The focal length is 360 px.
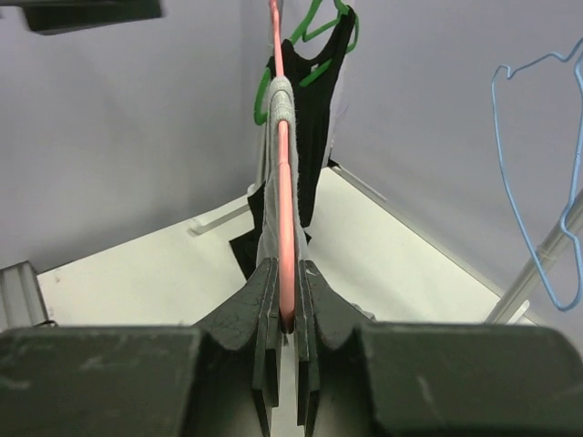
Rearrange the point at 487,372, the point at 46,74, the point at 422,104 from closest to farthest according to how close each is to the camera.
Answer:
the point at 487,372 < the point at 46,74 < the point at 422,104

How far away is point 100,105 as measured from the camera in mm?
567

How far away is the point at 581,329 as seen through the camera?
2.054ft

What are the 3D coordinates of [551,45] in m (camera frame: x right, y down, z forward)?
(0.387, -0.255, 0.524)

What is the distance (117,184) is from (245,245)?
26.6cm

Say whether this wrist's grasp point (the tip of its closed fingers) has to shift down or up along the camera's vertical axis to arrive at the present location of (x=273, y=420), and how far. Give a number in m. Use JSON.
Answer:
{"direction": "down", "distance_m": 0.262}

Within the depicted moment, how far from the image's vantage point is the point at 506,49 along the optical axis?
1.884 ft

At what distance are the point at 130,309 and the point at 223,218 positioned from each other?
26.3 cm

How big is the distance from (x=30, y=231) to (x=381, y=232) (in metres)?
0.684

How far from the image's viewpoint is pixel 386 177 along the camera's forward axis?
2.893 feet

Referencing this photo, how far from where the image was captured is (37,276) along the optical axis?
636 millimetres

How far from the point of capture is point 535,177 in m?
0.606

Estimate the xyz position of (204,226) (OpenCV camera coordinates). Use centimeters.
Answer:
(-17.7, 1.9, 74.8)

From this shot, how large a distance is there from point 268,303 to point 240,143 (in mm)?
726

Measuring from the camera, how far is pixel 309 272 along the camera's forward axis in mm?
124

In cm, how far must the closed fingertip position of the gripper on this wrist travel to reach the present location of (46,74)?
53.6

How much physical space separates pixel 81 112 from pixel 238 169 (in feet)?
1.145

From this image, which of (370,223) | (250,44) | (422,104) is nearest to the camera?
(250,44)

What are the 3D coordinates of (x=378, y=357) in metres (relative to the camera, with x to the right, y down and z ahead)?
(0.008, 0.013, 0.033)

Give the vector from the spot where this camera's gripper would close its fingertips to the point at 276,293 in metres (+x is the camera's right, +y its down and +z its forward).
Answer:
(-0.001, 0.004, -0.042)

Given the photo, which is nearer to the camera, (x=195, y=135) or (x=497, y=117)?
(x=497, y=117)

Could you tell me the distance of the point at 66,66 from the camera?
20.00 inches

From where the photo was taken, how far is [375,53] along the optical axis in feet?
2.560

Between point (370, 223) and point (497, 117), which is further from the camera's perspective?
point (370, 223)

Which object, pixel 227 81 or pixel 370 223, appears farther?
pixel 370 223

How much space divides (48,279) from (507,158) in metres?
0.845

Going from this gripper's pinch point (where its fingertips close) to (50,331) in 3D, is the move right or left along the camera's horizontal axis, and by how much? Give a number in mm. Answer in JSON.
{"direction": "left", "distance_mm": 20}
